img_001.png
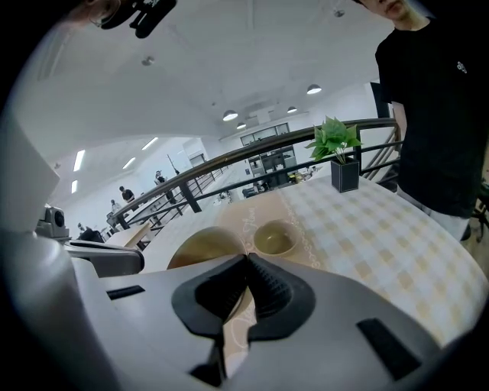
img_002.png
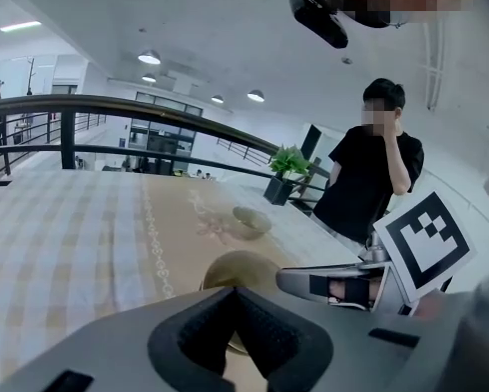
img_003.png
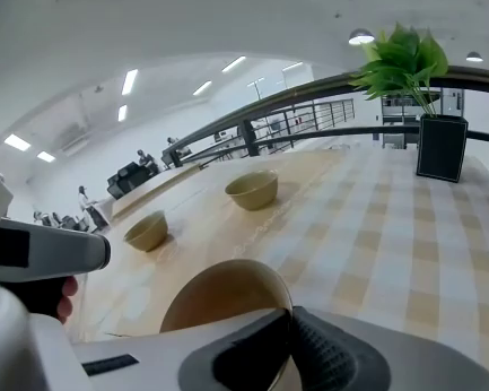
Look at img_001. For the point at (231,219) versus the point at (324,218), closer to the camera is the point at (324,218).
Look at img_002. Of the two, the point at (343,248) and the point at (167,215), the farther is the point at (343,248).
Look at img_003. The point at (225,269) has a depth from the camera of 14.8 cm.
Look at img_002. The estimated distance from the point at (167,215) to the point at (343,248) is 67.9 cm.
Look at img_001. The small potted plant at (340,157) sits 32.9 cm from the camera.
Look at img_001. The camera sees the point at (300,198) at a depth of 45.2 cm.
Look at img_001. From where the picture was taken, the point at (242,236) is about 37.5 cm away.
